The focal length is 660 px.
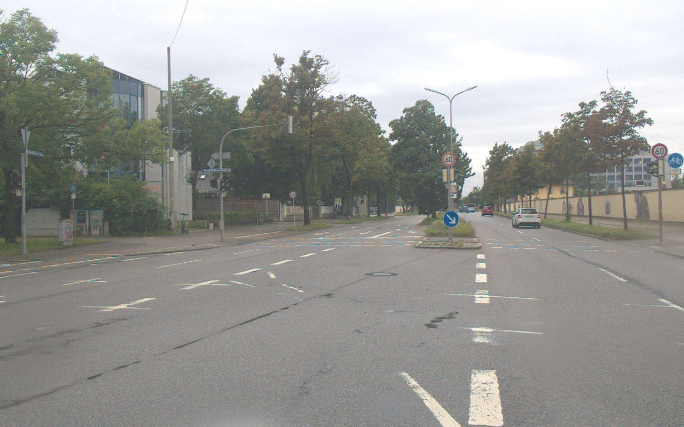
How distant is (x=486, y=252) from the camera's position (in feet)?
72.6

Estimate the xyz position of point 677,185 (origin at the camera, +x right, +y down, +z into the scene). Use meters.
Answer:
(21.65, -1.74, 42.54)

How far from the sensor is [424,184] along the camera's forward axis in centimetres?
5895

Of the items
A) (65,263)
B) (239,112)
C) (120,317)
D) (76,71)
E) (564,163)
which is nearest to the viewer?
(120,317)

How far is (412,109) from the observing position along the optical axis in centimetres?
6174

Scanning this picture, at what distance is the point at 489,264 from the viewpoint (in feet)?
57.5

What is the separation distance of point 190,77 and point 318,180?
2809cm

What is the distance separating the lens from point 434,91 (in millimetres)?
51020

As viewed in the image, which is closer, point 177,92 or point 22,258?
point 22,258

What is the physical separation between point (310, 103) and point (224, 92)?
678 centimetres

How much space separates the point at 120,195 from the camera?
4011 cm

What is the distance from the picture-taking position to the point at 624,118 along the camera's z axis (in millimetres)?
30721

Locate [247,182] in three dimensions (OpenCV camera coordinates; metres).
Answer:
(-10.11, -3.18, 69.77)

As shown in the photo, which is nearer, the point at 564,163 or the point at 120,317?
the point at 120,317

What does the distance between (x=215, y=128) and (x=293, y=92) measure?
22.0ft

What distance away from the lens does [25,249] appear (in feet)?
94.6

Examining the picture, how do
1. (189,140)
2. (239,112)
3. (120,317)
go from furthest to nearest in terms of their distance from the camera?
(239,112)
(189,140)
(120,317)

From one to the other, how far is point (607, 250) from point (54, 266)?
62.2ft

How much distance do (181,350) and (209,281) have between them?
7.65m

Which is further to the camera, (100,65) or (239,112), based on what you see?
(239,112)

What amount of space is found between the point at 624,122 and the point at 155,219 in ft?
87.9

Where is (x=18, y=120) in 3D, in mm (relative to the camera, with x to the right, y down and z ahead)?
(-15111, -4165, 30416)

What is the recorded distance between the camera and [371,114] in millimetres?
72653
